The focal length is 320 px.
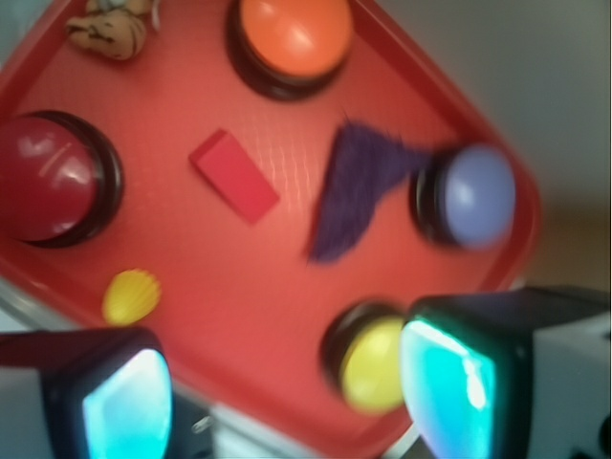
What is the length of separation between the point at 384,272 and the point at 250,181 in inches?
5.06

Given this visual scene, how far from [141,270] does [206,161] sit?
8.9cm

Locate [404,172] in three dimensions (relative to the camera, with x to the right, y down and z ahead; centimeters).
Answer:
(8.4, -4.5, 23.0)

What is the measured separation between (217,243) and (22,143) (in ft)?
0.426

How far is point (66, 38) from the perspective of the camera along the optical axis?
19.2 cm

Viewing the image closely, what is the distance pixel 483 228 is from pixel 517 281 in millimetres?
88

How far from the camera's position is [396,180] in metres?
0.231

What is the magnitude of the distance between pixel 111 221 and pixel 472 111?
0.275 m

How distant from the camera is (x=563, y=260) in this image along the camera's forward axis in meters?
0.236

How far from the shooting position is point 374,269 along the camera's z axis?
0.250 m

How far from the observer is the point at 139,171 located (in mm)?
211

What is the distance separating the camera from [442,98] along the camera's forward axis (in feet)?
0.767

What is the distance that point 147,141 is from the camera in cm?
21.1

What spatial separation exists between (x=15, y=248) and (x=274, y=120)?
0.195 m

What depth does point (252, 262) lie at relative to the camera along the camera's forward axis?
23.2cm

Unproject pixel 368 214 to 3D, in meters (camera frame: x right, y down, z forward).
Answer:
(0.055, -0.014, 0.222)

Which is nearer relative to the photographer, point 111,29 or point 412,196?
point 111,29

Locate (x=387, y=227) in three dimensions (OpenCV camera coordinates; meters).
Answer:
(0.076, -0.006, 0.247)

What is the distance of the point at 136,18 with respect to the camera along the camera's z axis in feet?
0.615
